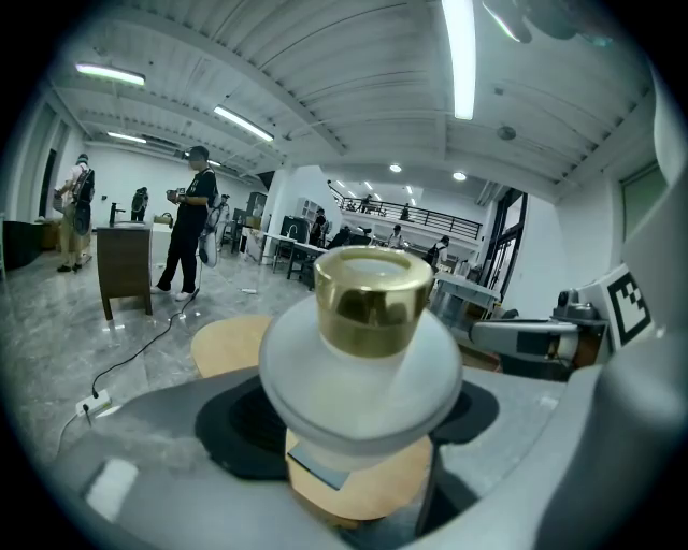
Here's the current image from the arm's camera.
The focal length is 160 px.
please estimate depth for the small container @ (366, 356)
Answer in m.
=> Approx. 0.066 m
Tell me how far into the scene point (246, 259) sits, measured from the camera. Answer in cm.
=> Approx. 348.7 cm
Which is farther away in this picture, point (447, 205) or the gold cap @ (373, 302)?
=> Point (447, 205)
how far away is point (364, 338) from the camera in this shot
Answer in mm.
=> Approx. 65 mm
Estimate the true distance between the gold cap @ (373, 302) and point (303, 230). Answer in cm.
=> Approx. 395.4 cm
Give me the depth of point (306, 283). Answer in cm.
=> Approx. 314.2 cm
